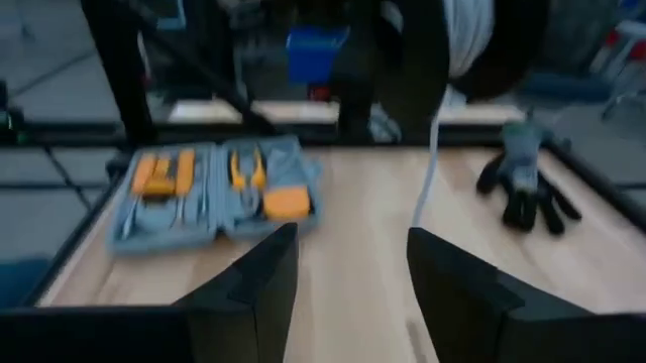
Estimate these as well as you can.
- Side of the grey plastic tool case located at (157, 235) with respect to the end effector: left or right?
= left
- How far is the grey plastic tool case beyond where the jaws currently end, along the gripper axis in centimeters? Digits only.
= 22.8
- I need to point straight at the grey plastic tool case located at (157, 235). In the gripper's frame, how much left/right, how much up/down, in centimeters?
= left 20.0, down 12.9
